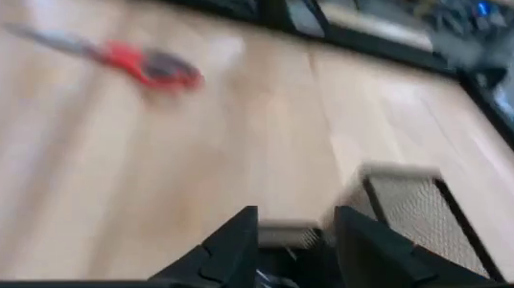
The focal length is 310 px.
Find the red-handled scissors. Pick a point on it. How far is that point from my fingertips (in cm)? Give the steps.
Where the fingertips would meet: pixel (295, 217), depth ~ 10.9 cm
Red-handled scissors: pixel (162, 72), depth ~ 32.0 cm
Forward = object depth - fingertip depth = 32.0 - 10.9 = 21.1 cm
Right of the fingertips ~ -11.7 cm
Down from the fingertips ~ -11.4 cm
Distance = sqrt(forward**2 + right**2 + down**2) = sqrt(21.1**2 + (-11.7)**2 + (-11.4)**2) = 26.7 cm
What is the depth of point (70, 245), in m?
0.20
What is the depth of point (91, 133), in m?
0.26
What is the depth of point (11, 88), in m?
0.26
